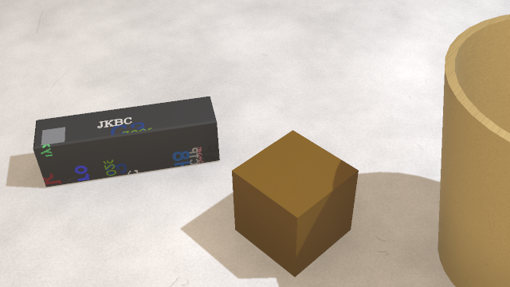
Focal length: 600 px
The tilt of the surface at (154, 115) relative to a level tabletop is 0°.
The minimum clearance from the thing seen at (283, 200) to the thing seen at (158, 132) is 3 cm.
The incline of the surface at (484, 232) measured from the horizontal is 81°.
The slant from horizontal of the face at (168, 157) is 90°.
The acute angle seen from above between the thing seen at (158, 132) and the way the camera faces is 79°.
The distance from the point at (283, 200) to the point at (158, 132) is 7 cm.
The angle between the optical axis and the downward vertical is 49°.
